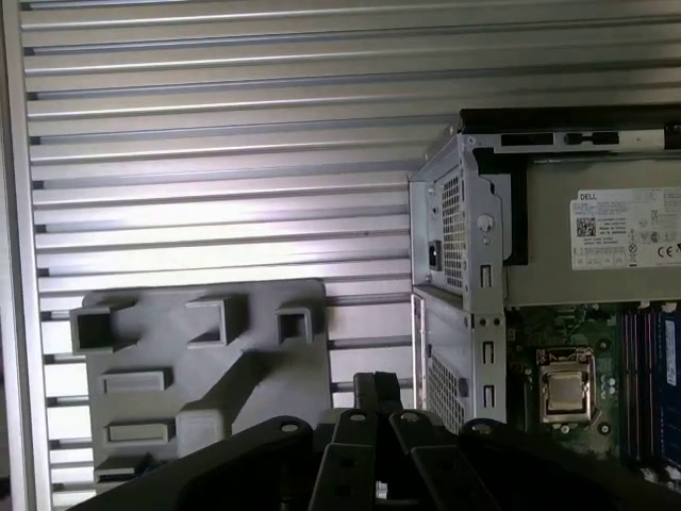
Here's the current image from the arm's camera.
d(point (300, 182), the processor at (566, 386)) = 29.5cm
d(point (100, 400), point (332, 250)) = 24.8cm
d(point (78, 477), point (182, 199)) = 27.4cm
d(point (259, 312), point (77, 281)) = 17.0cm
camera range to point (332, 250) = 37.9cm
